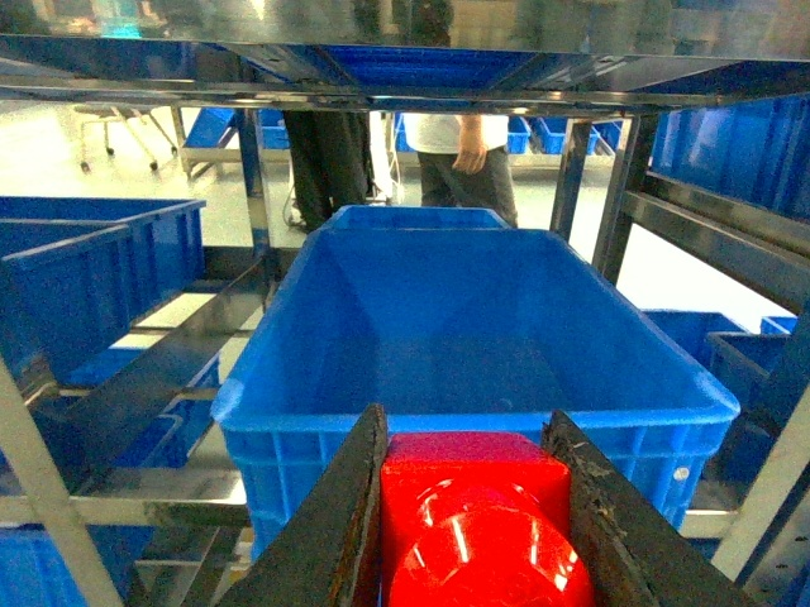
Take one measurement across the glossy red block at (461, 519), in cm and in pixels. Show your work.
Real size ≈ 2.8 cm
Endpoints: (382, 519), (568, 519)
Apparent size = 568 − 382 = 186 px
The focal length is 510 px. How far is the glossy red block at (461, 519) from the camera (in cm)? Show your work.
Distance = focal length × real size / apparent size = 510 × 2.8 / 186 = 7.7 cm
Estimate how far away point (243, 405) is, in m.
0.321
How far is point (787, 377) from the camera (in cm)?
44.1
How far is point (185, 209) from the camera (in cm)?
100.5
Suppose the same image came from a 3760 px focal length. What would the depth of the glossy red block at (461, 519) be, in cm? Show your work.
Distance = focal length × real size / apparent size = 3760 × 2.8 / 186 = 56.6 cm
